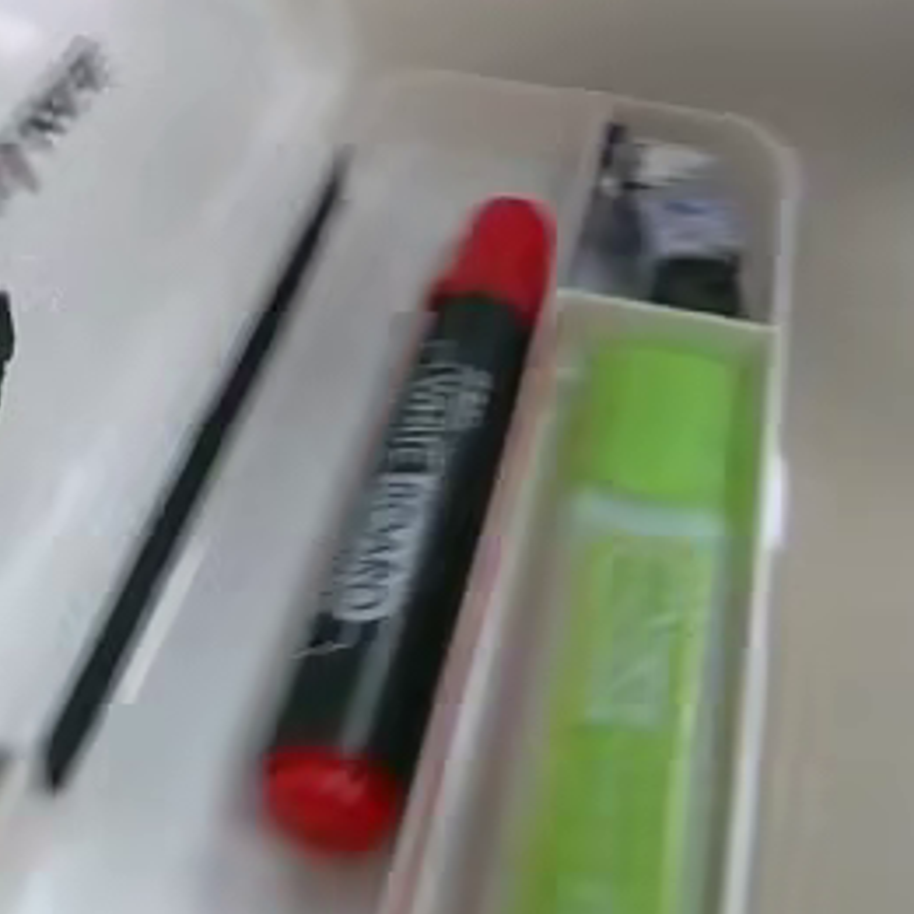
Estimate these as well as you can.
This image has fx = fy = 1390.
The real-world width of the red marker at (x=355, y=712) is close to 2 centimetres.
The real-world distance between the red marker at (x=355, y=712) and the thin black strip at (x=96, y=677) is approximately 4 centimetres.
